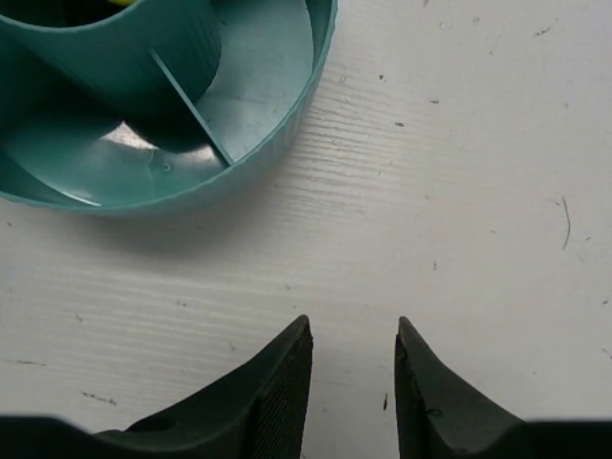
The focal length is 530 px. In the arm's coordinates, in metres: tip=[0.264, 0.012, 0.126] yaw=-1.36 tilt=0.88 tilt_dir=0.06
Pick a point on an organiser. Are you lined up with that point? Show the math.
Organiser: at (251, 88)
Where the gripper would land if it went straight down: (321, 297)
Gap right in the picture: about -0.032 m
Gap up in the picture: about 0.094 m
Picture right, in the arm's axes = (cos(yaw), sin(yaw)) = (cos(-1.36), sin(-1.36)) = (0.209, -0.978)
Picture up, in the arm's axes = (-sin(yaw), cos(yaw)) = (0.978, 0.209)
Move = gap right * picture right + gap up * picture up = -0.032 * (0.209, -0.978) + 0.094 * (0.978, 0.209) = (0.085, 0.051) m
New position = tip + move = (0.264, 0.012) + (0.085, 0.051) = (0.349, 0.063) m
Distance to move = sqrt(0.085^2 + 0.051^2) = 0.099 m
Lined up (within 0.02 m)? 0.099 >= 0.02, so no
